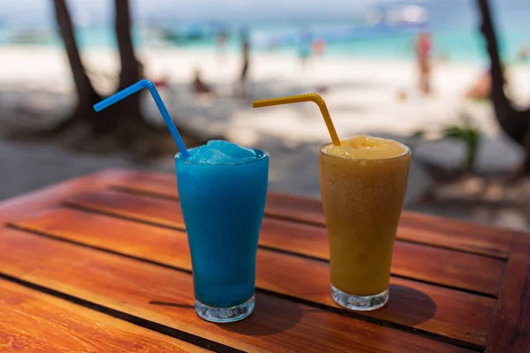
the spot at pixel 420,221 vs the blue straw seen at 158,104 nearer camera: the blue straw seen at 158,104
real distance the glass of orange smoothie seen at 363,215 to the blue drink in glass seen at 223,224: 12.8 cm
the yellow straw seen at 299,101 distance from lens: 69.0 cm
